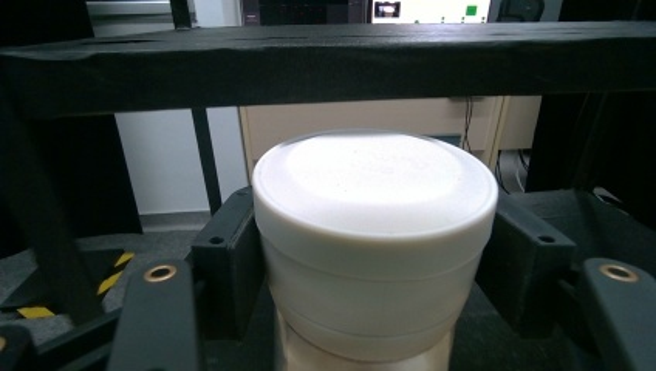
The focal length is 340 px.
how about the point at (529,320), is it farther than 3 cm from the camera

yes

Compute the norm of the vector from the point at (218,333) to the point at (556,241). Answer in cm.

7 cm

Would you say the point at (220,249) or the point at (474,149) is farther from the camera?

the point at (474,149)

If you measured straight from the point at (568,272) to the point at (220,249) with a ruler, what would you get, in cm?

7 cm

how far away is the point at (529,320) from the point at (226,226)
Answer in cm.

7 cm

